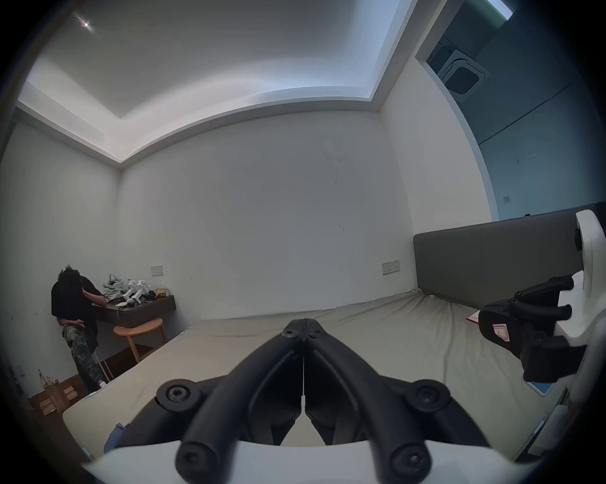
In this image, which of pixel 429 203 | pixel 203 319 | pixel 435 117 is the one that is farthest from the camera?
pixel 203 319

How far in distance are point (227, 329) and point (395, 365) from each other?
1114mm

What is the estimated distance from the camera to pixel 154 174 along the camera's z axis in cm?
141.9

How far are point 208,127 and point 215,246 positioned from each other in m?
1.209

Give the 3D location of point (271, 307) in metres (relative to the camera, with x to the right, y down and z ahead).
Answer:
(-0.257, 0.520, 1.377)

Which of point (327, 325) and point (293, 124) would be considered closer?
point (327, 325)

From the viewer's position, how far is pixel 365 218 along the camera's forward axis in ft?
4.661

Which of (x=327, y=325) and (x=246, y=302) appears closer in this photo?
(x=327, y=325)

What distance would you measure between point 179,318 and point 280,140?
192.1cm

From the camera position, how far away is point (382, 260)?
140.7 cm

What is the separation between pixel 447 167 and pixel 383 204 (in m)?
0.637

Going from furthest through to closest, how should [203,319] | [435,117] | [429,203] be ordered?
[203,319] → [429,203] → [435,117]

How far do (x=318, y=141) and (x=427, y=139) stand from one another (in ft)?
3.024

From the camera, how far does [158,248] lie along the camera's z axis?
138.4 centimetres

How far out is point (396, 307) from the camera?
1.134m

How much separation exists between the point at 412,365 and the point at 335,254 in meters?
0.993

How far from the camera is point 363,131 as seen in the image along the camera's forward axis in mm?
1457

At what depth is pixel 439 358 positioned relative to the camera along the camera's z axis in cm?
48.2

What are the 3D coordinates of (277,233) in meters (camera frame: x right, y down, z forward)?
(-0.206, -0.070, 1.405)

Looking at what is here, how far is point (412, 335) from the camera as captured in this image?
722mm

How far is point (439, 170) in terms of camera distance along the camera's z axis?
0.970 metres

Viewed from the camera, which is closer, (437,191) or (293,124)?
(437,191)

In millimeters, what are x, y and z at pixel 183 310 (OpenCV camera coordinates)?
(-1123, 639, 1363)
